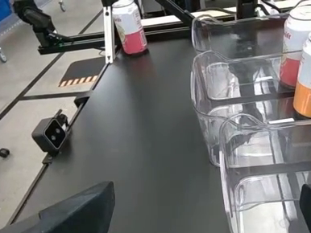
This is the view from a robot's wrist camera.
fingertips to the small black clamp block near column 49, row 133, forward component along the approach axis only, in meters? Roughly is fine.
0.33 m or so.
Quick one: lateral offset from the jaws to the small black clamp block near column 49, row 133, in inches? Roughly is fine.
9 in left, approximately.
